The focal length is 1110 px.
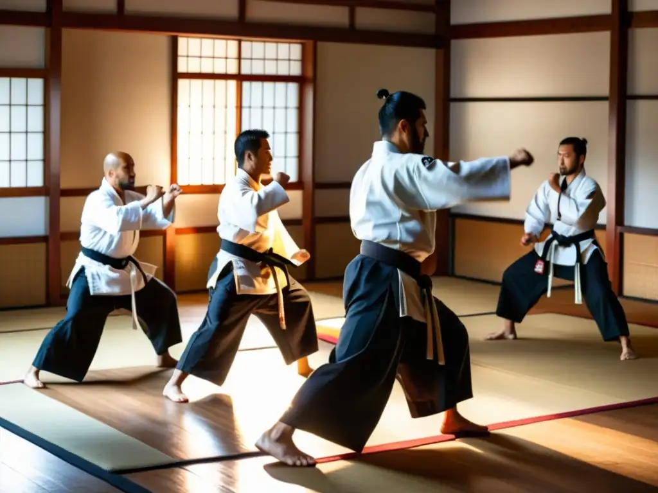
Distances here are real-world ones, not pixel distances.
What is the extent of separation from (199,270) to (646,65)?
3.53 m

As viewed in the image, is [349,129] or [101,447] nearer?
[101,447]

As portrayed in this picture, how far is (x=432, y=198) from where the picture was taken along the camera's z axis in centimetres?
372

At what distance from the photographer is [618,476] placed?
381 centimetres

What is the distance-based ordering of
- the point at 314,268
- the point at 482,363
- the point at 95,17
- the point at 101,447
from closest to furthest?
the point at 101,447 < the point at 482,363 < the point at 95,17 < the point at 314,268

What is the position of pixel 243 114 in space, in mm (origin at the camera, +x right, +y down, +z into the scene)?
(-651, -1003, 8414)

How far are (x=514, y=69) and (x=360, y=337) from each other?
5.29m

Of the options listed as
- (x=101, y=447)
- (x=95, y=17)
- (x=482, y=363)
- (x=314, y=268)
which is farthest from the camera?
(x=314, y=268)

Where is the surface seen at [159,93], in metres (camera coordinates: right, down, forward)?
(-1.22, -1.10, 7.93)

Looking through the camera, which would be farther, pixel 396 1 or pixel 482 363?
pixel 396 1

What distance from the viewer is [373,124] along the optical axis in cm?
909

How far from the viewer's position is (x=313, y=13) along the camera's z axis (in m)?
8.54

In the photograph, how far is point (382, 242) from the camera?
3912 mm

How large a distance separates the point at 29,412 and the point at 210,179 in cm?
390

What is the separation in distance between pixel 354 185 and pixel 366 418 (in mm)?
833

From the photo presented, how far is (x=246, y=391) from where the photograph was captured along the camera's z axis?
16.5 feet

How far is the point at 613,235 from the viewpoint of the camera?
26.2 feet

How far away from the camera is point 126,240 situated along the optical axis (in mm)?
5246

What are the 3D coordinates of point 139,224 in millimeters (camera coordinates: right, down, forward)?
(-854, -97, 5004)

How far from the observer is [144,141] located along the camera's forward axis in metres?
7.88

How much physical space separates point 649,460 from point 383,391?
1.02 metres

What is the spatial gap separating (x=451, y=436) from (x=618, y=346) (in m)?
2.25
